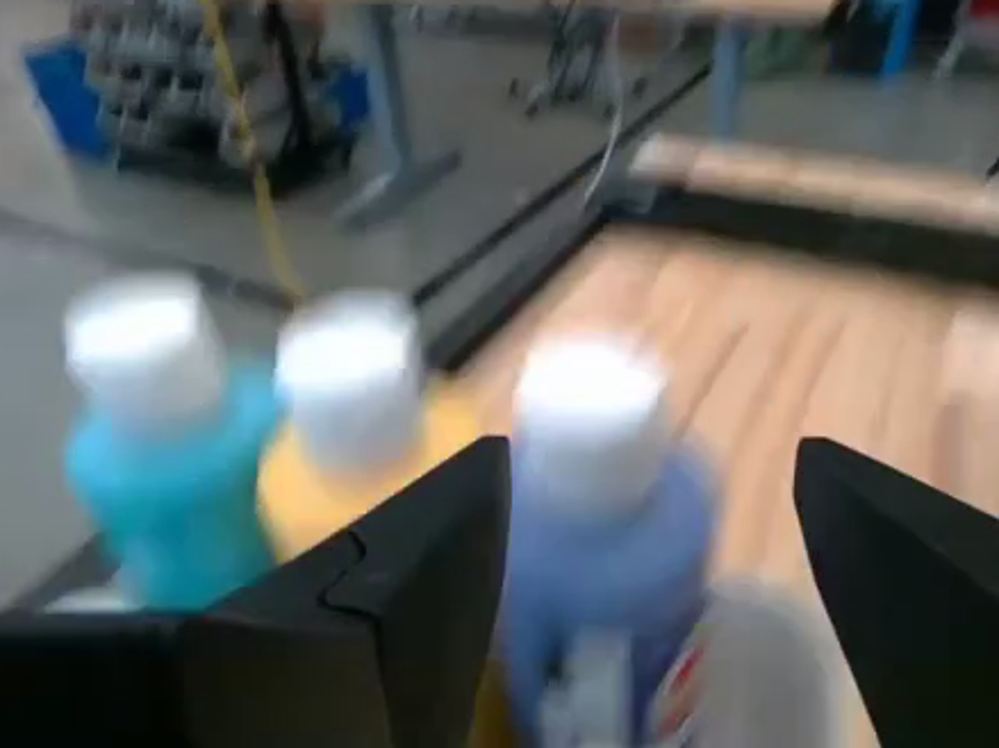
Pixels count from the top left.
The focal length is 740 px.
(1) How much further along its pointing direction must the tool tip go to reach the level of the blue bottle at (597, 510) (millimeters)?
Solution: 18
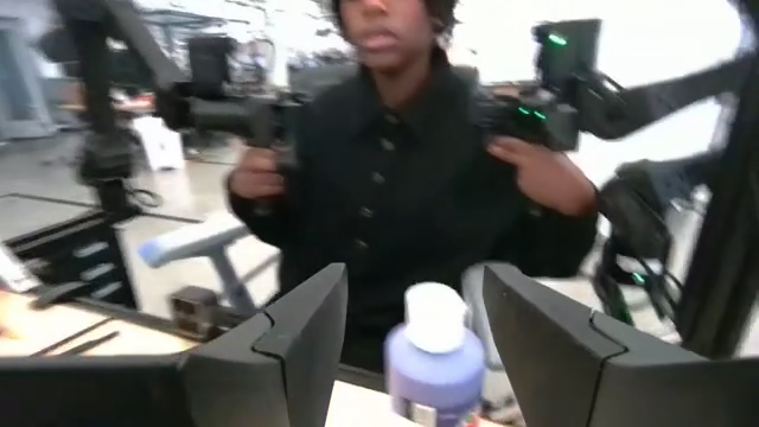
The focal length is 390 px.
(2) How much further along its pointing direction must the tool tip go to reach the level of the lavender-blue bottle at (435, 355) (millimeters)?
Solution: 53
